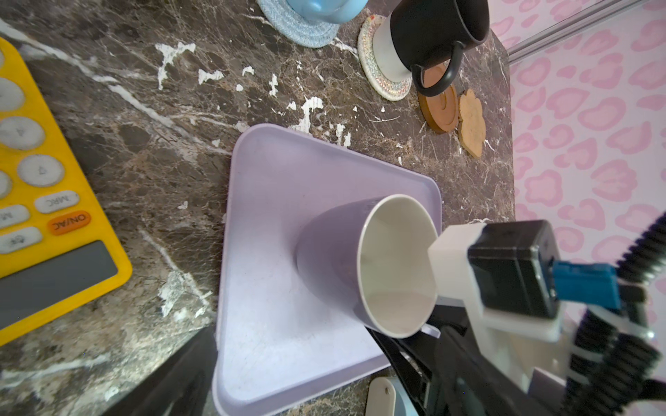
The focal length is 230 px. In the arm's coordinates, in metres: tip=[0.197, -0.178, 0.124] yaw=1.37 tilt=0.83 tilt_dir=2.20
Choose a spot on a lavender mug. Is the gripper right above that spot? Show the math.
Lavender mug: pixel (332, 259)
Going straight down, the gripper lands at: (235, 290)
Gap right in the image ≈ 0.043 m
Gap up in the image ≈ 0.025 m
Image right, in the arm's axes = (cos(yaw), sin(yaw)) = (cos(1.37), sin(1.37)) = (0.199, 0.980)
Image up, in the arm's axes = (-sin(yaw), cos(yaw)) = (-0.980, 0.199)
Move = gap right × image right + gap up × image up = 0.043 × (0.199, 0.980) + 0.025 × (-0.980, 0.199) = (-0.016, 0.047) m
Target = tip + move = (0.197, -0.178) + (-0.016, 0.047) = (0.181, -0.131) m
Length of the move = √((-0.016)² + 0.047²) = 0.050 m
Lined up (within 0.02 m)? 0.050 ≥ 0.02, so no
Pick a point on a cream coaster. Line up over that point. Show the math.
Cream coaster: pixel (387, 87)
Going straight down, the gripper lands at: (235, 290)
Gap right in the image ≈ 0.185 m
Gap up in the image ≈ 0.223 m
Image right, in the arm's axes = (cos(yaw), sin(yaw)) = (cos(1.37), sin(1.37)) = (0.199, 0.980)
Image up, in the arm's axes = (-sin(yaw), cos(yaw)) = (-0.980, 0.199)
Move = gap right × image right + gap up × image up = 0.185 × (0.199, 0.980) + 0.223 × (-0.980, 0.199) = (-0.182, 0.226) m
Target = tip + move = (0.197, -0.178) + (-0.182, 0.226) = (0.015, 0.048) m
Length of the move = √((-0.182)² + 0.226²) = 0.290 m
Lined up to begin with (within 0.02 m)? 0.290 ≥ 0.02, so no
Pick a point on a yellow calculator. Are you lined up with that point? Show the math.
Yellow calculator: pixel (54, 216)
Going straight down, the gripper lands at: (235, 290)
Gap right in the image ≈ -0.098 m
Gap up in the image ≈ 0.050 m
Image right, in the arm's axes = (cos(yaw), sin(yaw)) = (cos(1.37), sin(1.37)) = (0.199, 0.980)
Image up, in the arm's axes = (-sin(yaw), cos(yaw)) = (-0.980, 0.199)
Move = gap right × image right + gap up × image up = -0.098 × (0.199, 0.980) + 0.050 × (-0.980, 0.199) = (-0.069, -0.086) m
Target = tip + move = (0.197, -0.178) + (-0.069, -0.086) = (0.128, -0.264) m
Length of the move = √((-0.069)² + (-0.086)²) = 0.110 m
Lined up (within 0.02 m)? 0.110 ≥ 0.02, so no
